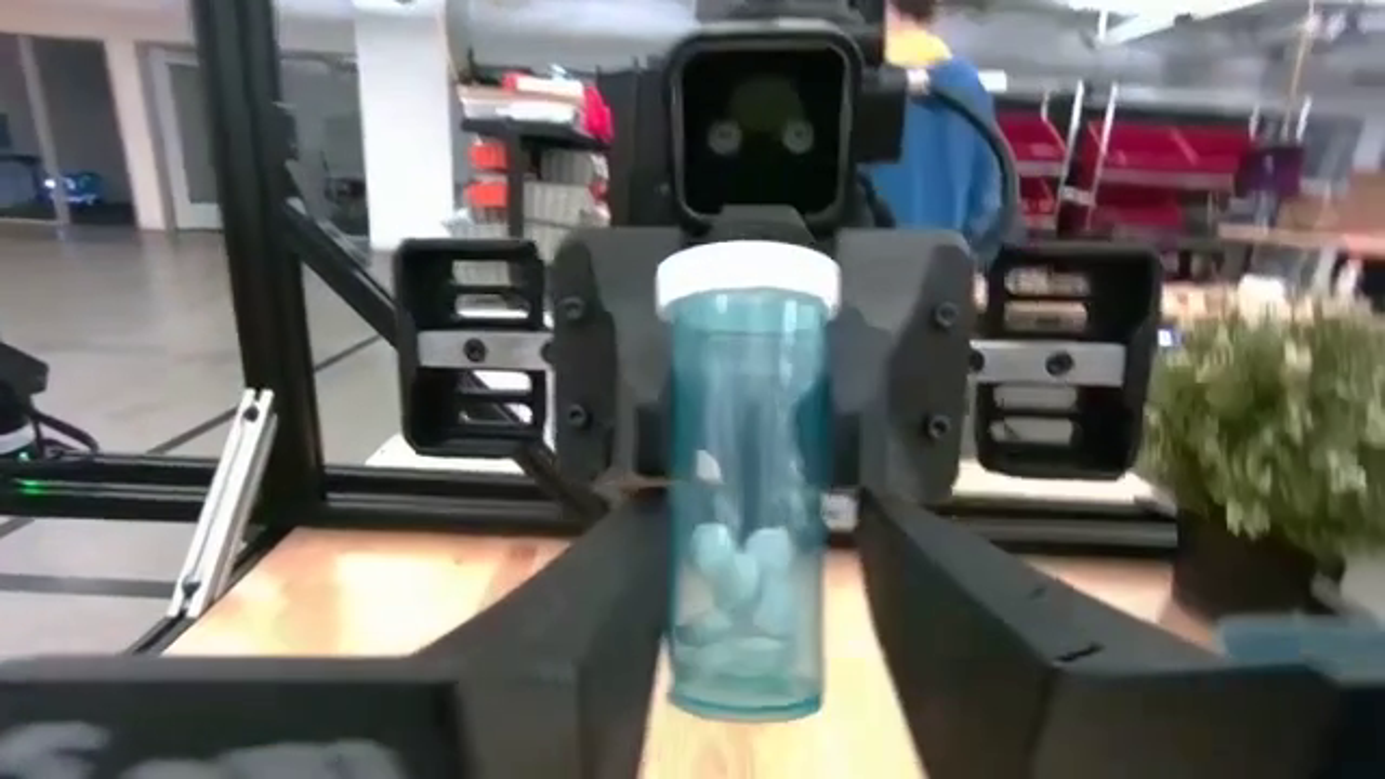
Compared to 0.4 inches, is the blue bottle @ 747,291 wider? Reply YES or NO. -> YES
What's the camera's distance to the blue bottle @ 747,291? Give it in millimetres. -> 96 millimetres
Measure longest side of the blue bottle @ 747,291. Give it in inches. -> 2.5 inches
